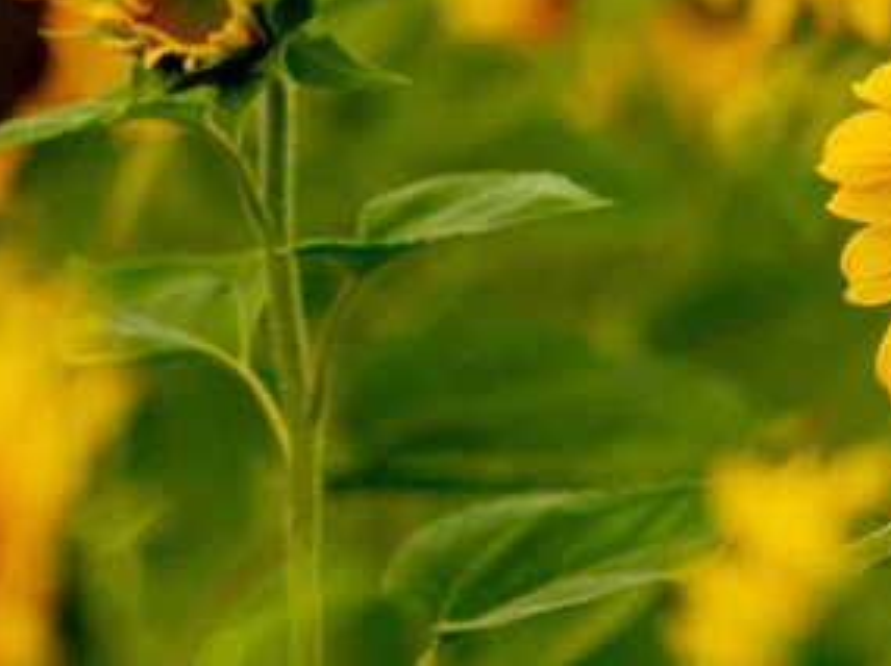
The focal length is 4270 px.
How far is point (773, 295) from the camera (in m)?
1.86
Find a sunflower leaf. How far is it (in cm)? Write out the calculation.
Pixel: (545, 555)
Edges: (386, 589), (708, 520)
Apparent span = sqrt((708 - 386)**2 + (589 - 520)**2) = 329 px
Actual span ~ 9.8 cm
Depth = focal length * actual span / apparent span = 4270 * 9.8 / 329 = 127.2 cm
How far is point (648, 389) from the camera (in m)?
1.59
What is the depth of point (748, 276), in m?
1.87
